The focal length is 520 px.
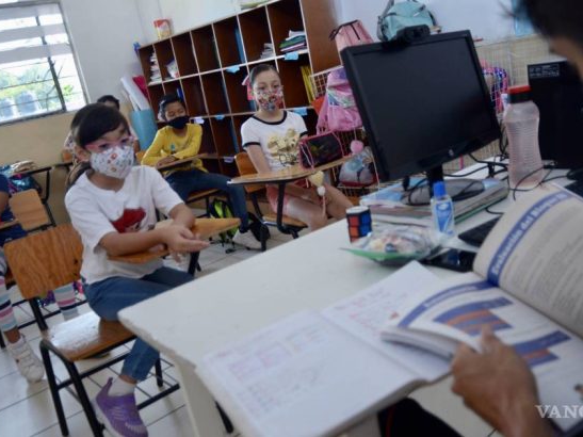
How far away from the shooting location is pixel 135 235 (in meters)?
1.83

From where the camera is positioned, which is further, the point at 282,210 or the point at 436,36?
the point at 282,210

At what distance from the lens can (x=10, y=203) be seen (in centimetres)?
315

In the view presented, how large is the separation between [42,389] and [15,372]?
0.36 meters

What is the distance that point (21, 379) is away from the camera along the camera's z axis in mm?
2670

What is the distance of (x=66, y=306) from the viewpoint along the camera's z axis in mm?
2610

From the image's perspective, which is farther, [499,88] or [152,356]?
[499,88]

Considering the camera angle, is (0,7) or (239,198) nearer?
(239,198)

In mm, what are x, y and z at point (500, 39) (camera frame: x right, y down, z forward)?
(1006, -860, 2458)

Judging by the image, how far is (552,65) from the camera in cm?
158

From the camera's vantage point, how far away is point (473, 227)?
1206 mm

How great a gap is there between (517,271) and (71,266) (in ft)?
5.71

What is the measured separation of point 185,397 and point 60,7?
5.80 meters

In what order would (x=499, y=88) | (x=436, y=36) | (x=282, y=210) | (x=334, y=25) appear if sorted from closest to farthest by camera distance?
(x=436, y=36)
(x=499, y=88)
(x=282, y=210)
(x=334, y=25)

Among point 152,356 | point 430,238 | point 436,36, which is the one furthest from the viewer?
point 152,356

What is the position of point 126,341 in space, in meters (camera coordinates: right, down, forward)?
(-0.54, 0.41, 1.75)

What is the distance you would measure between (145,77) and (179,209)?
4.50 metres

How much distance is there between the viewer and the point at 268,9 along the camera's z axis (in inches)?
155

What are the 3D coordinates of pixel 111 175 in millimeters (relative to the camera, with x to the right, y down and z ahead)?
(-680, -163, 2010)

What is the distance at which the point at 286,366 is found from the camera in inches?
28.3

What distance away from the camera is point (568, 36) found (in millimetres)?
471

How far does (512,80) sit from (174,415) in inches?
82.8

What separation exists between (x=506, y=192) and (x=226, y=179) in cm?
297
